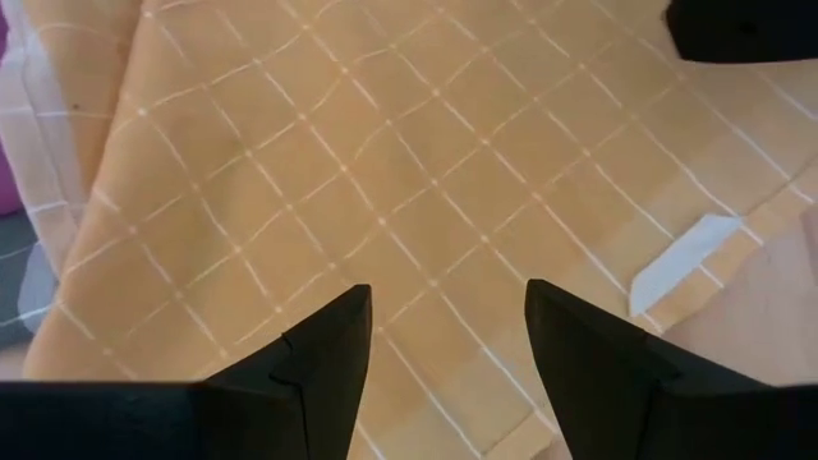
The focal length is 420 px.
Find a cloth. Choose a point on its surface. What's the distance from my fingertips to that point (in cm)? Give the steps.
Where the fingertips would meet: at (450, 306), depth: about 11.0 cm
Cloth: at (276, 151), depth: about 20.2 cm
Forward = object depth - fingertip depth = 20.2 - 11.0 = 9.2 cm
Right of the fingertips: about -7.7 cm
Down from the fingertips: about -6.0 cm
Straight-line distance = sqrt(forward^2 + right^2 + down^2) = sqrt(9.2^2 + (-7.7)^2 + (-6.0)^2) = 13.4 cm
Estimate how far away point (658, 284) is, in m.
0.178
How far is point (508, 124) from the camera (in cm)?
19.8
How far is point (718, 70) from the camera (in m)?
0.198
